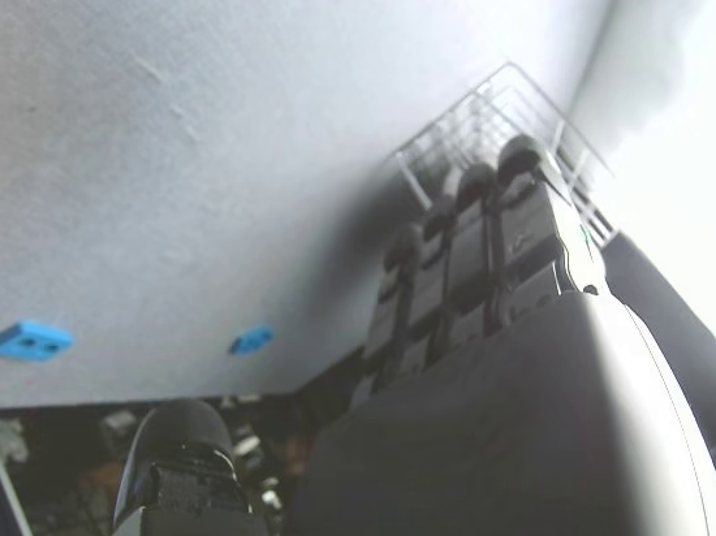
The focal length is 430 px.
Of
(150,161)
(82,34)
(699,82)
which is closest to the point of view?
(82,34)

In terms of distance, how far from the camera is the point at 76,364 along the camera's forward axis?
1.209 feet

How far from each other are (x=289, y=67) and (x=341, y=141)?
0.085 metres

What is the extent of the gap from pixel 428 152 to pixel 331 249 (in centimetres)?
14.5

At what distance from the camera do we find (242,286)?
1.407 ft

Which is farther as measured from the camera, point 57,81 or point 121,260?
point 121,260

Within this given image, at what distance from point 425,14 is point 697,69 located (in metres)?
0.266

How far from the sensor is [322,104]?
286 mm

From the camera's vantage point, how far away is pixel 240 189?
31.0 centimetres

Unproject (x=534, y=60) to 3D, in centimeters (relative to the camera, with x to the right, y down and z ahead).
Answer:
(15.8, -18.6, 38.4)

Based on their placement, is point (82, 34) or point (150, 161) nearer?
point (82, 34)

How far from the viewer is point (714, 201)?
42.5cm

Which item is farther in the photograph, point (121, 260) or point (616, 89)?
point (616, 89)

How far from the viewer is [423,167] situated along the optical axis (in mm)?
431

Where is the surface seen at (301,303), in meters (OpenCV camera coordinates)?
(-0.072, 0.046, 0.557)

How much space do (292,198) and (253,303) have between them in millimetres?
163

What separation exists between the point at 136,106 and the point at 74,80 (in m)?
0.028

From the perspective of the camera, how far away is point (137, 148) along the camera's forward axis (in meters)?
0.239

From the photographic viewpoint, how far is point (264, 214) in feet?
1.148

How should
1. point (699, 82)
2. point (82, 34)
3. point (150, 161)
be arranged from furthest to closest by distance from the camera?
1. point (699, 82)
2. point (150, 161)
3. point (82, 34)

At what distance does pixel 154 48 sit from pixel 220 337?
34.9cm

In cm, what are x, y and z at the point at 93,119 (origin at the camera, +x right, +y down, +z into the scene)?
(-11.9, -6.7, 21.2)

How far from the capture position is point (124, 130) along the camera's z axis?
0.227 meters
